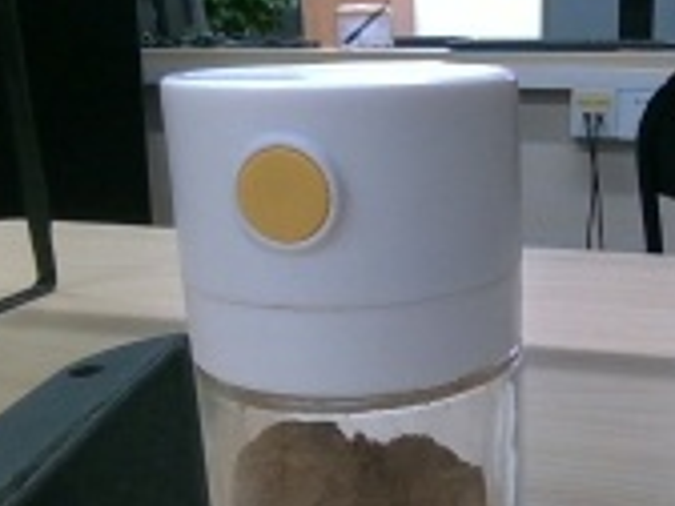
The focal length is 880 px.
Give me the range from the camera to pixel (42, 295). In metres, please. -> It's about 0.519 m away.
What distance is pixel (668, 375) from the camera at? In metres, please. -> It's 0.340 m away.
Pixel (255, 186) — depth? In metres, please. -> Roughly 0.133 m.
